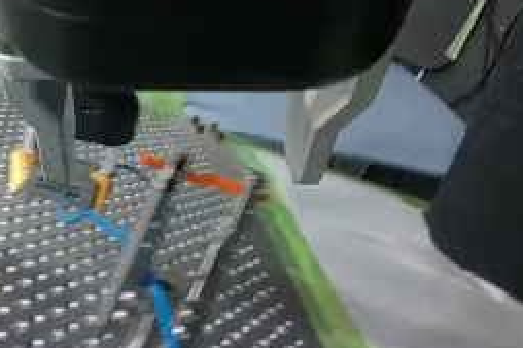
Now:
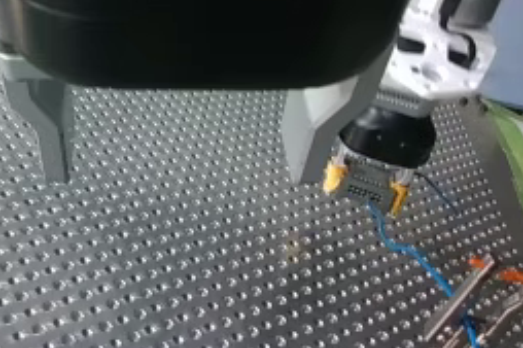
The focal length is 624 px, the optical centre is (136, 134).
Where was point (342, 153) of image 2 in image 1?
[36, 131]
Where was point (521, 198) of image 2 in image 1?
[262, 213]
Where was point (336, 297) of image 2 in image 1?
[26, 326]
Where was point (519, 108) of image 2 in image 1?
[255, 138]
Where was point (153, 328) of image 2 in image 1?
out of view
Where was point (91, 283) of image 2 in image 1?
out of view
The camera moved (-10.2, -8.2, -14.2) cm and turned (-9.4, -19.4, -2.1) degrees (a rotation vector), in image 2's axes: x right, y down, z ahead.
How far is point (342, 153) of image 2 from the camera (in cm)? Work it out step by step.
Match in image 1: (36, 131)
Lens distortion: small
Corrected for the turn = (36, 131) rotated by (9.4, 19.4, 2.1) degrees = (252, 27)
Disparity in y = 27 - 153 = -126 px
Pixels from centre = 27 - 134 = -107 px
Depth = (focal length · move down - pixels from centre · move ahead) / disparity = (624 · (-8.2) - (-107) · (-14.2)) / (-126) = (-5116.8 - 1519.4) / (-126) = -6636.2 / (-126) = 52.7 cm
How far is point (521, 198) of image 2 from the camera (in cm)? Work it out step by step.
Match in image 1: (262, 213)
Lens distortion: small
Corrected for the turn = (262, 213) rotated by (9.4, 19.4, 2.1) degrees = (505, 122)
Disparity in y = 122 - 198 = -76 px
Pixels from centre = 122 - 134 = -12 px
Depth = (focal length · move down - pixels from centre · move ahead) / disparity = (624 · (-8.2) - (-12) · (-14.2)) / (-76) = (-5116.8 - 170.4) / (-76) = -5287.2 / (-76) = 69.6 cm
